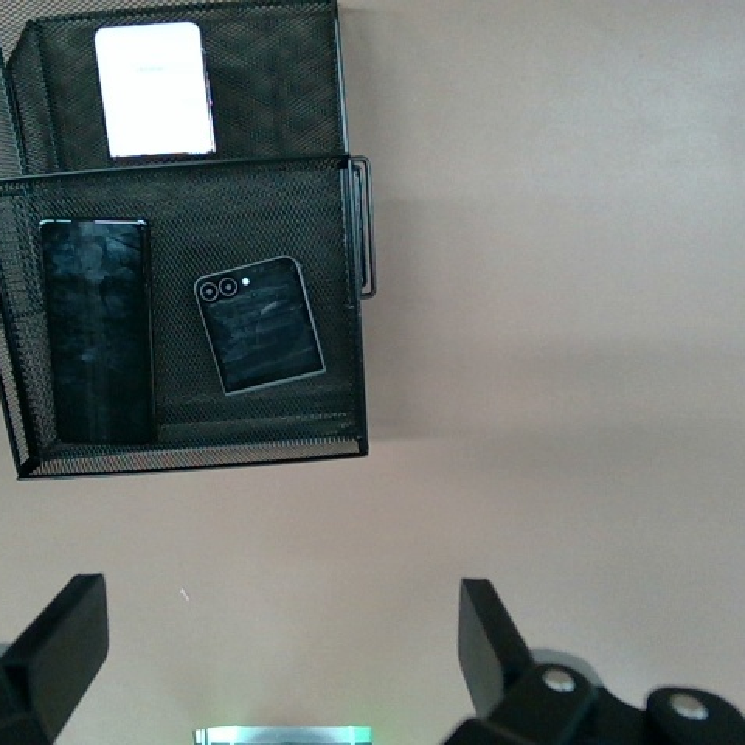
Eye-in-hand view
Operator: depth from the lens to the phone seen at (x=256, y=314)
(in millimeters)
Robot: Looks like 402 mm.
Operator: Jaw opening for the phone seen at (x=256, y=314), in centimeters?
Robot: Approximately 7.1 cm.
